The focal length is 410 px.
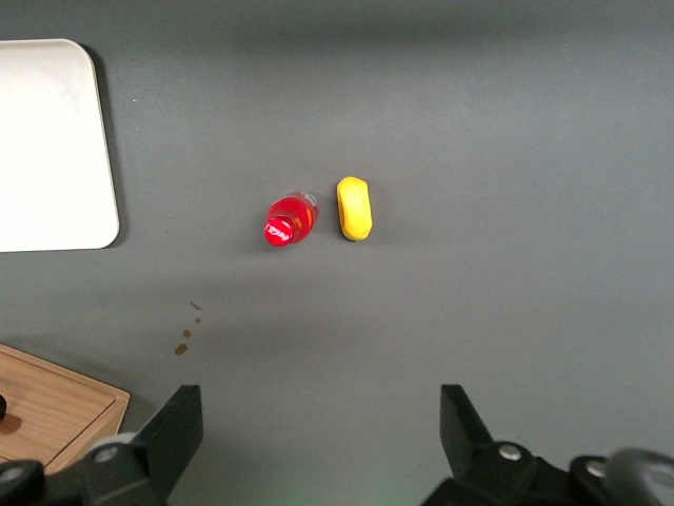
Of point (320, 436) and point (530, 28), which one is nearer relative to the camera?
point (530, 28)

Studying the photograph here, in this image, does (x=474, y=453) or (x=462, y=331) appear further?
(x=462, y=331)

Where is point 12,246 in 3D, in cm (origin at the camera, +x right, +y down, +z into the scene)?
(-46.5, -1.0, 56.7)

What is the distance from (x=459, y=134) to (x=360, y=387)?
1.275 feet

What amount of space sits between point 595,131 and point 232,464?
2.365 ft

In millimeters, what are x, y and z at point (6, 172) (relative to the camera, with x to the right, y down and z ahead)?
(-454, -110, 545)

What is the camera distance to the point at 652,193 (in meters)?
0.548

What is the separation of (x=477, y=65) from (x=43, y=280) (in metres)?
0.667

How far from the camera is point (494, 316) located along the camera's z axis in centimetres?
58.7

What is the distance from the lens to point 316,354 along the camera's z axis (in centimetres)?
60.0

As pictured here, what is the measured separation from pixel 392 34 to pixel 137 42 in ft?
1.059

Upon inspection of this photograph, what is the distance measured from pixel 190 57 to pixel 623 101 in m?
0.563

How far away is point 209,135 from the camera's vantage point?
0.534m

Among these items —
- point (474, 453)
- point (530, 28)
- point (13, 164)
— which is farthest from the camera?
point (13, 164)

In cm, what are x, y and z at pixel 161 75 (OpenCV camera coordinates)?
(-23.2, -22.9, 51.8)

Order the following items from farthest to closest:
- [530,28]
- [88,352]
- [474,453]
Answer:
[88,352], [530,28], [474,453]

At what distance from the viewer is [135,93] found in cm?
52.3

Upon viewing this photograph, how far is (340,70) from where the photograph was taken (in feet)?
1.692

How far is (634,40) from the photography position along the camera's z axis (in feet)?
1.665

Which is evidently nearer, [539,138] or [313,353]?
[539,138]

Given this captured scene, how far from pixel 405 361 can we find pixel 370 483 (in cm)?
22.1

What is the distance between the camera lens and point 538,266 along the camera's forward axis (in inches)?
22.45

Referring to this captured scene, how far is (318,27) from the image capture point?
0.505 metres
